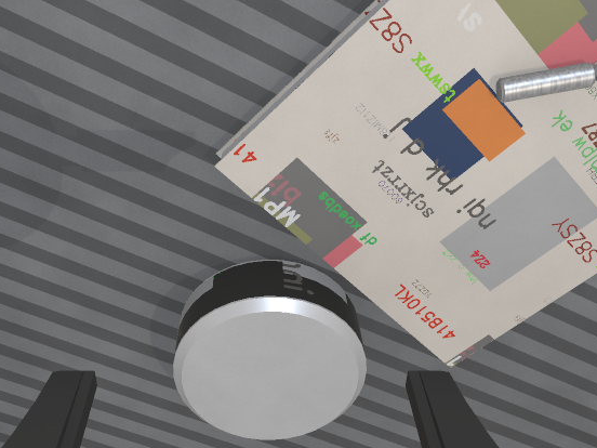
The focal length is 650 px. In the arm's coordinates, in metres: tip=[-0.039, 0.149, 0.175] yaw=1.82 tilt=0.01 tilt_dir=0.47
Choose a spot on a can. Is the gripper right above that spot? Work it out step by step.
Can: pixel (269, 351)
Spot straight below the gripper: (252, 114)
Error right in the image ≈ 0.007 m
Error up in the image ≈ -0.090 m
Image right, in the arm's axes = (cos(yaw), sin(yaw)) = (cos(1.82), sin(1.82)) = (-0.247, 0.969)
Image up, in the arm's axes = (-sin(yaw), cos(yaw)) = (-0.969, -0.247)
Move = error right * image right + error up * image up = 0.007 * (-0.247, 0.969) + (-0.090) * (-0.969, -0.247) = (0.085, 0.029) m
Target = tip + move = (-0.039, 0.149) + (0.085, 0.029) = (0.046, 0.178) m
Distance to move = sqrt(0.085^2 + 0.029^2) = 0.090 m
Lined up (within 0.02 m)? 0.090 >= 0.02, so no
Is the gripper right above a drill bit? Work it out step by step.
Drill bit: pixel (553, 80)
Spot straight below the gripper: (252, 114)
Error right in the image ≈ 0.105 m
Error up in the image ≈ 0.022 m
Image right, in the arm's axes = (cos(yaw), sin(yaw)) = (cos(1.82), sin(1.82)) = (-0.247, 0.969)
Image up, in the arm's axes = (-sin(yaw), cos(yaw)) = (-0.969, -0.247)
Move = error right * image right + error up * image up = 0.105 * (-0.247, 0.969) + 0.022 * (-0.969, -0.247) = (-0.047, 0.096) m
Target = tip + move = (-0.039, 0.149) + (-0.047, 0.096) = (-0.086, 0.245) m
Distance to move = sqrt((-0.047)^2 + 0.096^2) = 0.107 m
Lined up (within 0.02 m)? 0.107 >= 0.02, so no
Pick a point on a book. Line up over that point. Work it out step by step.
Book: pixel (446, 155)
Spot straight below the gripper: (252, 114)
Error right in the image ≈ 0.075 m
Error up in the image ≈ -0.011 m
Image right, in the arm's axes = (cos(yaw), sin(yaw)) = (cos(1.82), sin(1.82)) = (-0.247, 0.969)
Image up, in the arm's axes = (-sin(yaw), cos(yaw)) = (-0.969, -0.247)
Move = error right * image right + error up * image up = 0.075 * (-0.247, 0.969) + (-0.011) * (-0.969, -0.247) = (-0.008, 0.075) m
Target = tip + move = (-0.039, 0.149) + (-0.008, 0.075) = (-0.047, 0.224) m
Distance to move = sqrt((-0.008)^2 + 0.075^2) = 0.075 m
Lined up before moving (within 0.02 m)? 0.075 >= 0.02, so no
